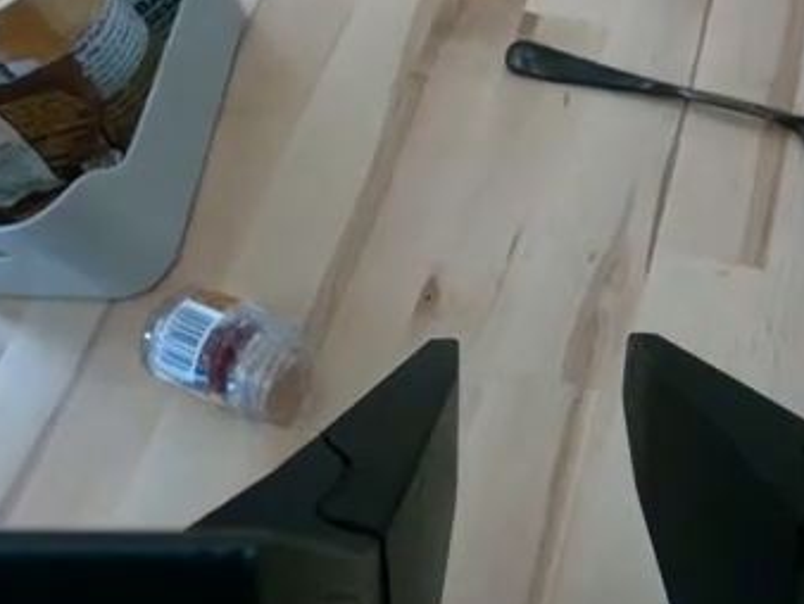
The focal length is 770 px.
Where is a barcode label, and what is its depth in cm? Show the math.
Pixel: (196, 319)
Endpoints: (173, 379), (198, 302)
Size in pixels = √((198 - 173)² + (379 - 302)²) = 81 px
Real size ≈ 3.0 cm
Distance = focal length · real size / size in pixels = 770 · 3.0 / 81 = 28.5 cm
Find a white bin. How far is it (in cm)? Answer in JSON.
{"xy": [96, 248], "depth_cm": 30.3}
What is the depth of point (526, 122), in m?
0.35
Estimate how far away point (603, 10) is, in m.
0.37
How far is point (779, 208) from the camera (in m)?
0.31
